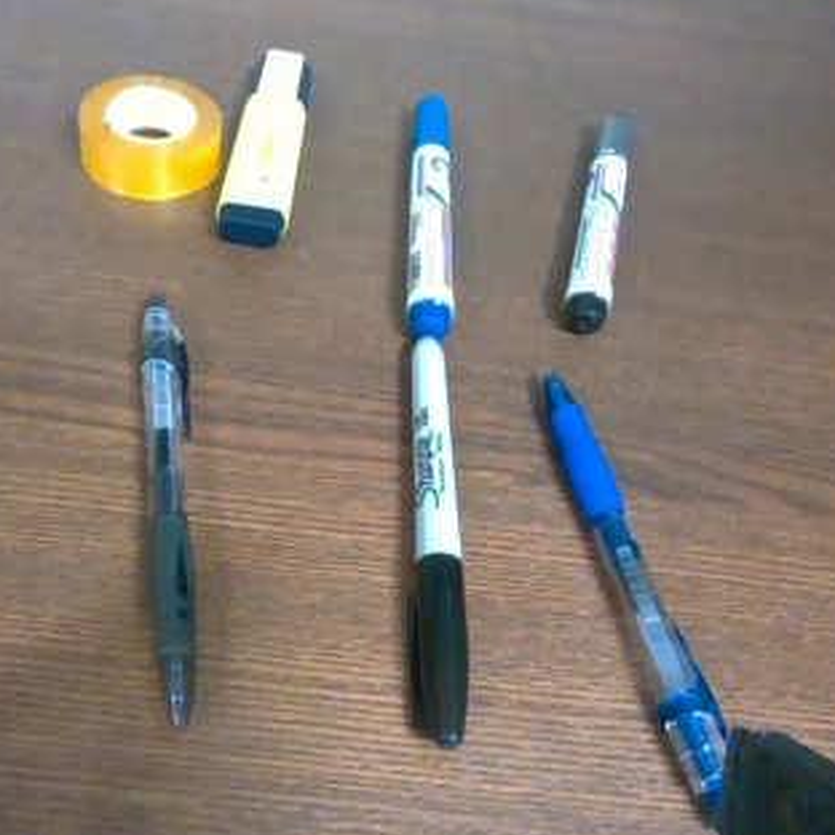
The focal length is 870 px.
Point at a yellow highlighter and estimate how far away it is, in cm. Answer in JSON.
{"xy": [260, 151], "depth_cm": 33.1}
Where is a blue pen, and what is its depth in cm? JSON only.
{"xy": [632, 579], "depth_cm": 24.3}
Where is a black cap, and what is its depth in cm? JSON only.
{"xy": [434, 568], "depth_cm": 23.0}
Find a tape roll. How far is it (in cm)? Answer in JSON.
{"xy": [151, 137], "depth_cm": 32.8}
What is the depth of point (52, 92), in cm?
36.4
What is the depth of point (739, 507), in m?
0.27
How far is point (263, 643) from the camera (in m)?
0.22
